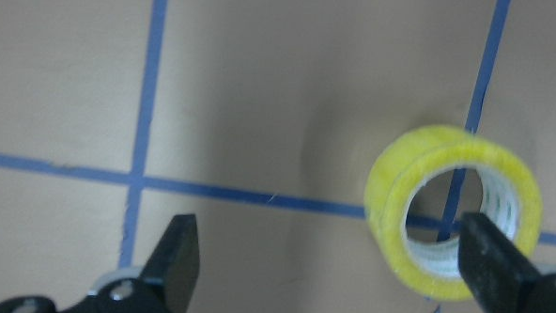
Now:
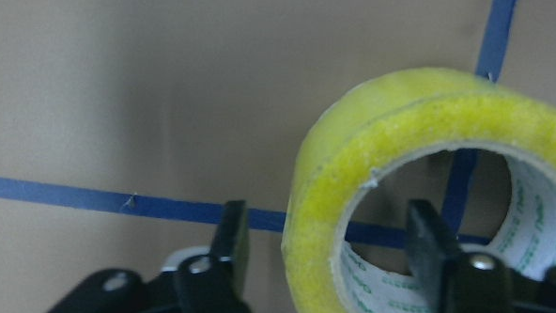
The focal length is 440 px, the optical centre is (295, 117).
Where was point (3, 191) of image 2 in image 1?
[196, 192]
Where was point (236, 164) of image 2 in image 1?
[334, 176]
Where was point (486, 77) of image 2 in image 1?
[470, 130]
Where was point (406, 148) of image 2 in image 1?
[439, 166]
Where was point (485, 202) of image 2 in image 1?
[469, 199]
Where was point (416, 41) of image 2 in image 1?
[434, 111]
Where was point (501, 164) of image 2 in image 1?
[478, 177]
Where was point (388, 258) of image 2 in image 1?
[415, 232]
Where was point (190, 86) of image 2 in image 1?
[313, 132]
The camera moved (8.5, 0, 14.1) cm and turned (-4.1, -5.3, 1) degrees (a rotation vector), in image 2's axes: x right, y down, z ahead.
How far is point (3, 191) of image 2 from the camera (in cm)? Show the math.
In image 1: (196, 192)
Lens distortion: small
Corrected for the turn = (196, 192) rotated by (4.1, 5.3, -1) degrees = (240, 160)
Parallax in x = 240 - 3 = 237 px
Pixels from centre = 240 - 295 = -55 px
Depth = (focal length · move right - pixels from centre · move ahead) / parallax = (440 · 8.5 - (-55) · 14.1) / 237 = (3740 - (-775.5)) / 237 = 4515.5 / 237 = 19.1 cm
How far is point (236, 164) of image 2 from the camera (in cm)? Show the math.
In image 1: (334, 176)
Lens distortion: small
Corrected for the turn = (334, 176) rotated by (4.1, 5.3, -1) degrees = (376, 144)
Parallax in x = 376 - 236 = 140 px
Pixels from centre = 376 - 295 = 81 px
Depth = (focal length · move right - pixels from centre · move ahead) / parallax = (440 · 8.5 - 81 · 14.1) / 140 = (3740 - 1142.1) / 140 = 2597.9 / 140 = 18.6 cm
